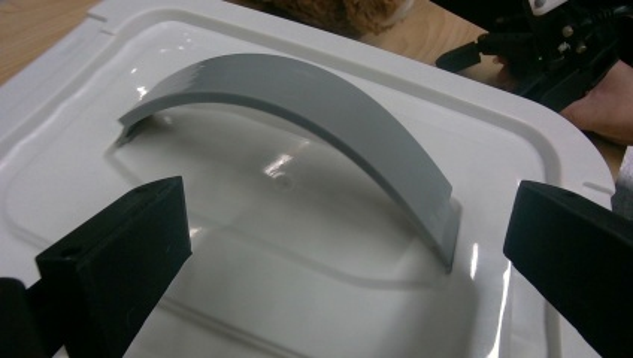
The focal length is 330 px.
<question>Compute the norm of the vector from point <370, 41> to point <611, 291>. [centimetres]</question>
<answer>35.3 centimetres.</answer>
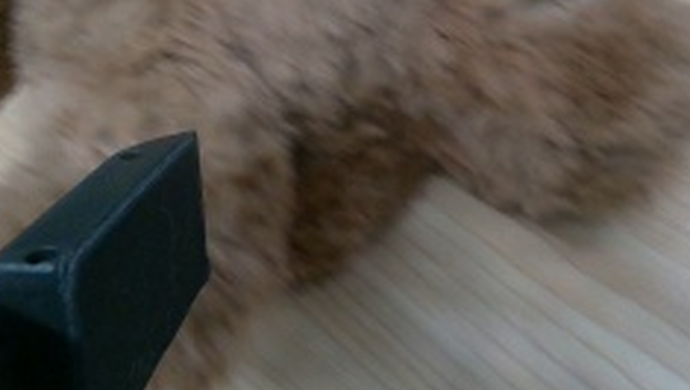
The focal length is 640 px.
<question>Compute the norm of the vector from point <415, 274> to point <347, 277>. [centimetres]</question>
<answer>2.2 centimetres.</answer>
